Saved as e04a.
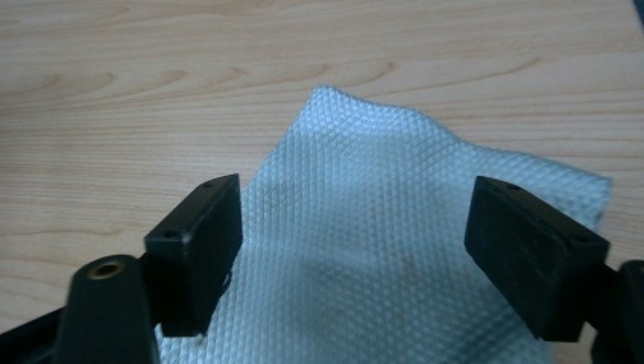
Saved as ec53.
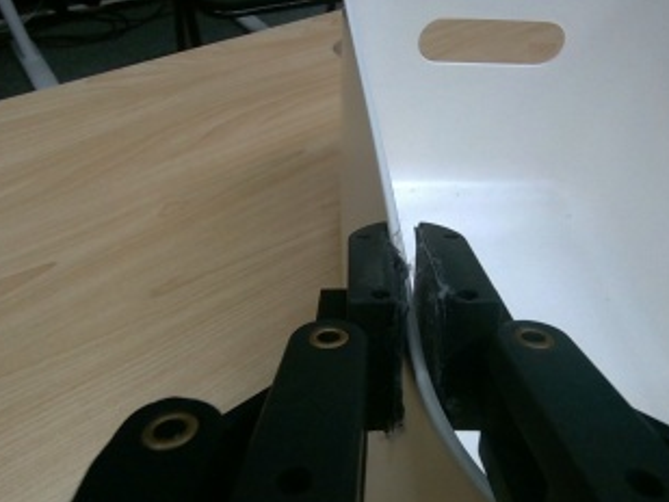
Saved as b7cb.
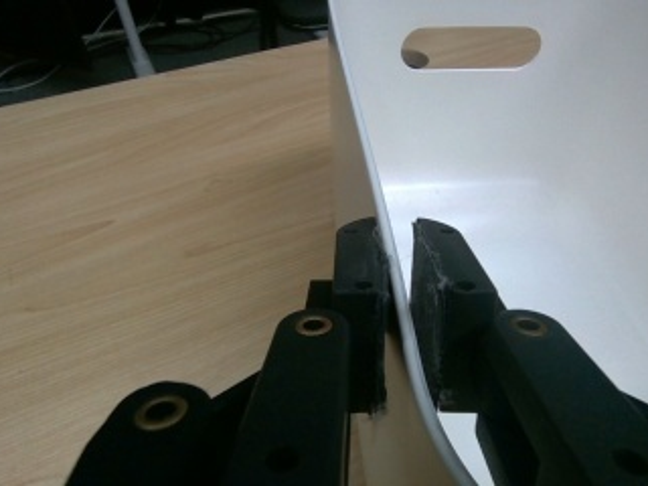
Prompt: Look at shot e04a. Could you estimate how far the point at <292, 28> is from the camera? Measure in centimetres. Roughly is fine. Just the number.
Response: 19

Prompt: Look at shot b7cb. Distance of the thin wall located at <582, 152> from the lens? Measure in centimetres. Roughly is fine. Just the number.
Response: 28

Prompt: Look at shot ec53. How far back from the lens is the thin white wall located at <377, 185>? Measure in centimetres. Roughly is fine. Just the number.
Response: 12

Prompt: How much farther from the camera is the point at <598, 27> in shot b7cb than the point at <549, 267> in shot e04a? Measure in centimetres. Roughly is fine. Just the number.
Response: 18

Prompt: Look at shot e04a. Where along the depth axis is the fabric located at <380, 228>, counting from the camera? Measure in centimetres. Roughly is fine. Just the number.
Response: 12

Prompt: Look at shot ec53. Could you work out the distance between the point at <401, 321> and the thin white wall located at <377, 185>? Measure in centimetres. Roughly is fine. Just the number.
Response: 5

